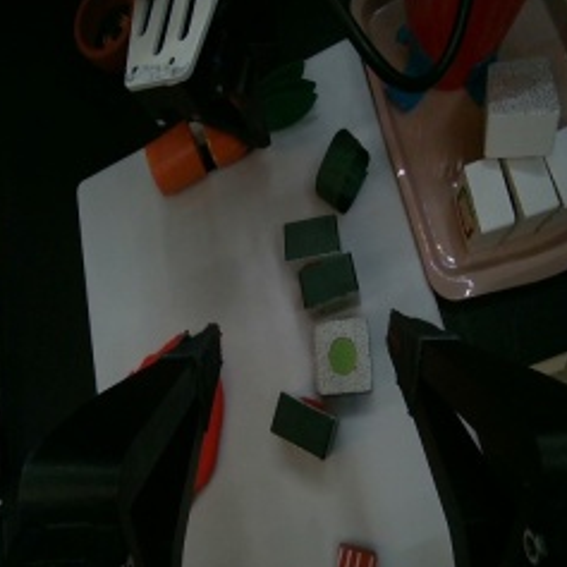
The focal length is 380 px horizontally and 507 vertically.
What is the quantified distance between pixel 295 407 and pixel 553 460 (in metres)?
0.172

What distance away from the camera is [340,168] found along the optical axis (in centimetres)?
25.3

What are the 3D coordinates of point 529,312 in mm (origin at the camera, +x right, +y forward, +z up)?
(167, 251, -15)

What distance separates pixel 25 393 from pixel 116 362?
0.091 m

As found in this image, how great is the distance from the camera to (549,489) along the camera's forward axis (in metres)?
0.070

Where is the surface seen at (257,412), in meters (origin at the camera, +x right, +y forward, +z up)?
(-0.019, 0.274, -0.071)

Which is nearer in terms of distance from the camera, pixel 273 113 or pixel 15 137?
pixel 273 113

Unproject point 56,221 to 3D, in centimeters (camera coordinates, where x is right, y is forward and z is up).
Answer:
(-21.3, 35.2, 4.4)

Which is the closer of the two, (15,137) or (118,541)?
(118,541)

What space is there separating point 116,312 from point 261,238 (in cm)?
13.3

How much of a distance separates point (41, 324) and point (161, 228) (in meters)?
0.128

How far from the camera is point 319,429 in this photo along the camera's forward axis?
228 mm

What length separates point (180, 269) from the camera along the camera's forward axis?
1.017 ft

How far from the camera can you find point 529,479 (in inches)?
2.89

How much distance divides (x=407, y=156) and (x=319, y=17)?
0.423ft

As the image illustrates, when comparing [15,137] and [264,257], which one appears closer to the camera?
[264,257]

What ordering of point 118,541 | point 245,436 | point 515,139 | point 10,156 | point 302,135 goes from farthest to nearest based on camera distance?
1. point 10,156
2. point 302,135
3. point 245,436
4. point 515,139
5. point 118,541

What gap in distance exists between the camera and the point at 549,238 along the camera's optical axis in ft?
0.827

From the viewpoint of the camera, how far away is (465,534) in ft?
0.324

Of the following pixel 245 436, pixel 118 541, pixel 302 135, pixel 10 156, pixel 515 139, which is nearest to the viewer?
pixel 118 541

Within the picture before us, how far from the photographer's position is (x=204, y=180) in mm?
321

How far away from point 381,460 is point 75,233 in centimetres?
30.0

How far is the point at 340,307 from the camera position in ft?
0.857
